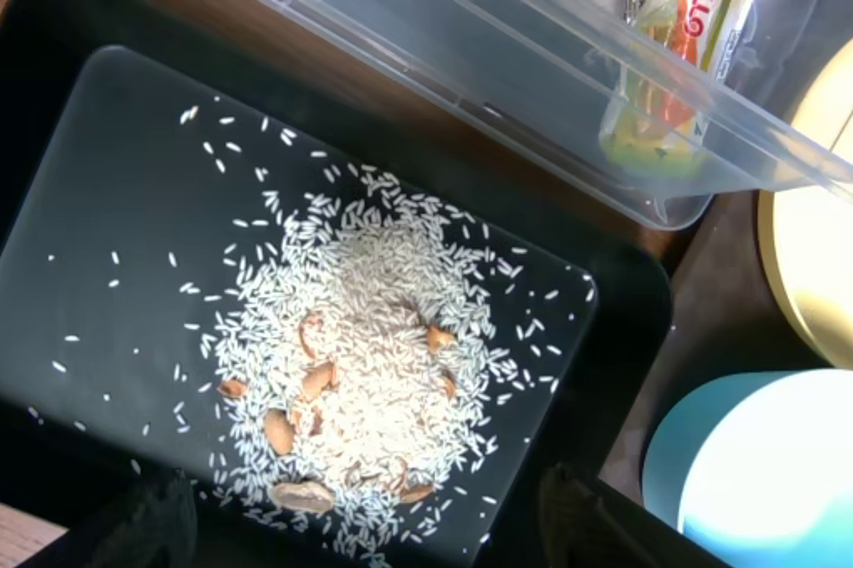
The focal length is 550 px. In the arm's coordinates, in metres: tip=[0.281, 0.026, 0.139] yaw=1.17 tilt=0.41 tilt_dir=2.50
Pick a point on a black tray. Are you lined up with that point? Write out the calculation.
Black tray: at (52, 475)
Going straight down, the gripper lands at: (326, 361)
Error right in the image ≈ -0.112 m
Error up in the image ≈ -0.046 m
Image right, in the arm's axes = (cos(yaw), sin(yaw)) = (cos(1.17), sin(1.17)) = (0.390, 0.921)
Image up, in the arm's axes = (-sin(yaw), cos(yaw)) = (-0.921, 0.390)
Move = error right · image right + error up · image up = -0.112 · (0.390, 0.921) + (-0.046) · (-0.921, 0.390) = (-0.001, -0.121) m
Goal = tip + move = (0.281, 0.026) + (-0.001, -0.121) = (0.280, -0.095) m
Distance to move = √((-0.001)² + (-0.121)²) = 0.121 m
Lined up (within 0.02 m)? 0.121 ≥ 0.02, so no
